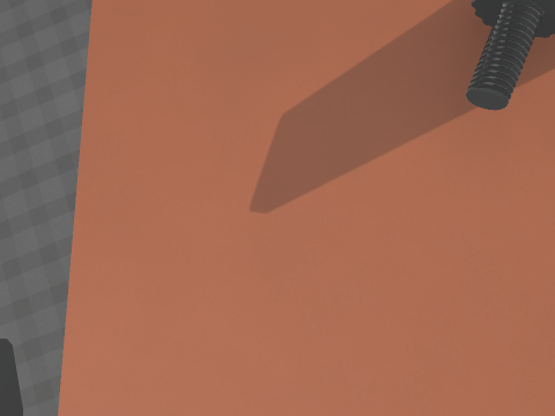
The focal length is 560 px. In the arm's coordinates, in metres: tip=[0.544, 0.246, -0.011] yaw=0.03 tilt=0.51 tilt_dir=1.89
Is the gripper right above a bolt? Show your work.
Bolt: pixel (513, 43)
Where the gripper would land: (300, 354)
Gap right in the picture ≈ 0.055 m
Gap up in the picture ≈ 0.068 m
Picture right, in the arm's axes = (cos(yaw), sin(yaw)) = (cos(0.03), sin(0.03)) = (1.000, 0.030)
Picture up, in the arm's axes = (-sin(yaw), cos(yaw)) = (-0.030, 1.000)
Move = gap right · picture right + gap up · picture up = 0.055 · (1.000, 0.030) + 0.068 · (-0.030, 1.000) = (0.053, 0.070) m
Target = tip + move = (0.544, 0.246) + (0.053, 0.070) = (0.597, 0.316) m
Distance to move = √(0.053² + 0.070²) = 0.088 m
Lined up (within 0.02 m)? 0.088 ≥ 0.02, so no
